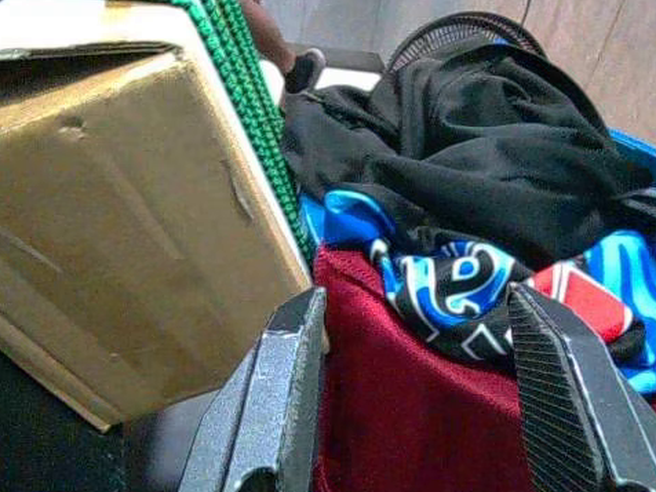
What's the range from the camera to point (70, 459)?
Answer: 0.232 metres
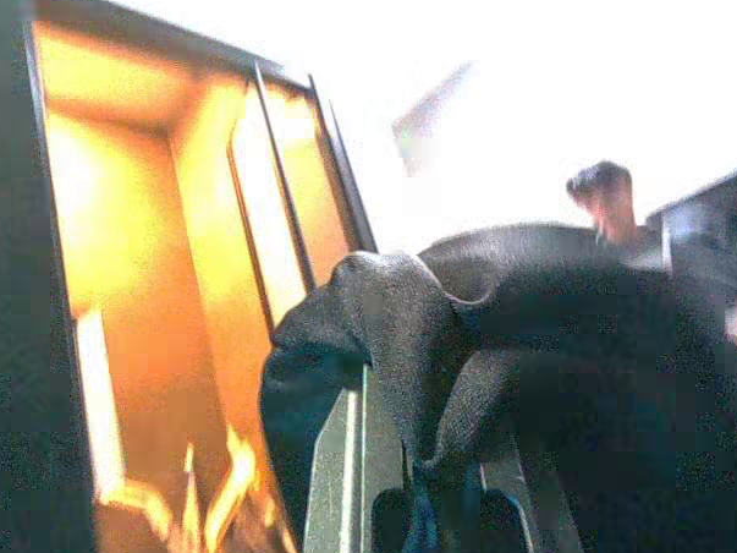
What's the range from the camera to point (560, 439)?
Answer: 0.080 metres
